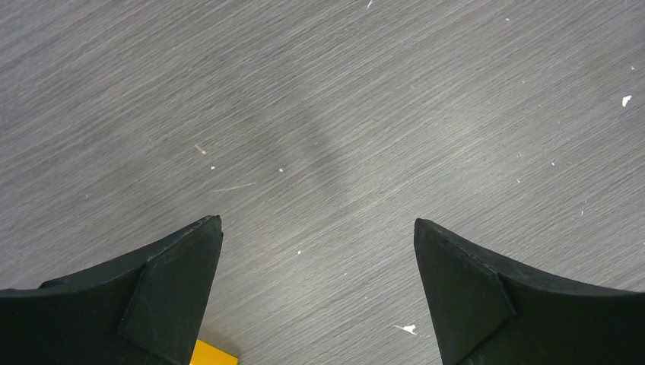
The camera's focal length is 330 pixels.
> the depth at the surface at [576, 175]?
Options: 29.4 cm | 19.6 cm | 8.8 cm | 13.1 cm
29.4 cm
> the depth at the table at [380, 91]?
Options: 27.1 cm | 43.5 cm
27.1 cm
> the depth at the surface at [427, 107]?
Options: 27.5 cm | 13.5 cm
27.5 cm
